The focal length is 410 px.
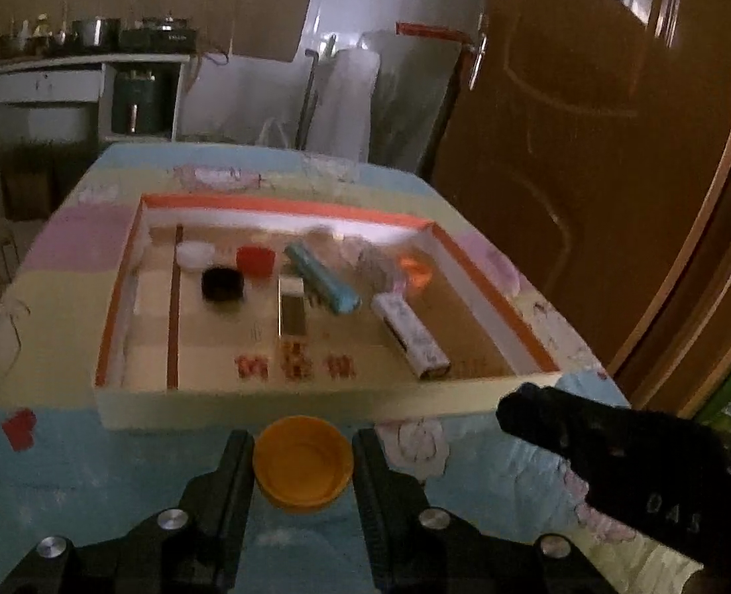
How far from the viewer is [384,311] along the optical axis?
302mm

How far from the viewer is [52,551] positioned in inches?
1.96

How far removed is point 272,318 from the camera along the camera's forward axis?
0.271 metres

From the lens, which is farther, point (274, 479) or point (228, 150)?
point (228, 150)

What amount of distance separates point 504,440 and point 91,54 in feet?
5.778

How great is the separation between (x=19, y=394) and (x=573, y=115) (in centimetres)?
94.2

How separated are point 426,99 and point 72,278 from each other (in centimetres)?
145.9

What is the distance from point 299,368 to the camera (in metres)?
0.244

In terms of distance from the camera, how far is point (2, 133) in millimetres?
1128

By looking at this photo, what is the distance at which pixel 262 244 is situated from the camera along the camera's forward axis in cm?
34.9

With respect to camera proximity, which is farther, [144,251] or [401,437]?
[144,251]

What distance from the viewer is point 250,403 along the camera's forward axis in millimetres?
184

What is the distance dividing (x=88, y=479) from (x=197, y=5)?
2150mm

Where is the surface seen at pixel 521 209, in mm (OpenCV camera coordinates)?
(362, -204, 874)

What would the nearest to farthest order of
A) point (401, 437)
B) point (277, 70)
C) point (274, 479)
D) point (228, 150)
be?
1. point (274, 479)
2. point (401, 437)
3. point (228, 150)
4. point (277, 70)

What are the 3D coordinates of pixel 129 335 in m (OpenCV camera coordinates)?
(-0.143, 0.022, 0.218)

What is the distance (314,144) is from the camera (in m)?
1.527

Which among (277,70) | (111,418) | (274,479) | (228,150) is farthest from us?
(277,70)

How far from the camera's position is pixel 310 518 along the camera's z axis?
16.8 centimetres

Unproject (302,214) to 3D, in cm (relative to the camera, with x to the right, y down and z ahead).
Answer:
(-5.9, -8.0, 38.2)

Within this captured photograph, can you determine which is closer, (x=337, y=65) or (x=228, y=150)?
(x=228, y=150)

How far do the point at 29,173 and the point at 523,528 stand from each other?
202.0 centimetres

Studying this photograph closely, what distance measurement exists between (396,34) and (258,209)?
5.867 feet
